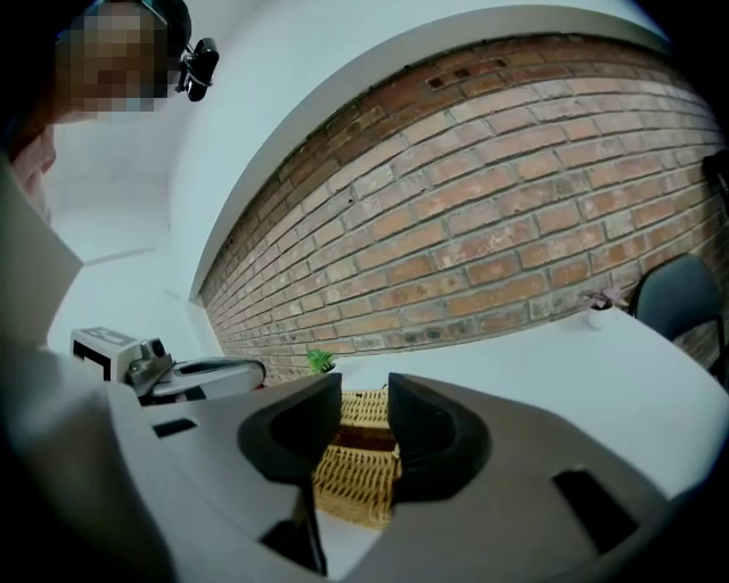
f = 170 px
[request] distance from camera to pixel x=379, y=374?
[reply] 408 millimetres.
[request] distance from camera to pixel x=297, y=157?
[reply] 457 millimetres.
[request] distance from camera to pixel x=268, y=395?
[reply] 66 millimetres.
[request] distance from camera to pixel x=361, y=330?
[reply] 502 millimetres.
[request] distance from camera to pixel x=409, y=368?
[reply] 381 millimetres.
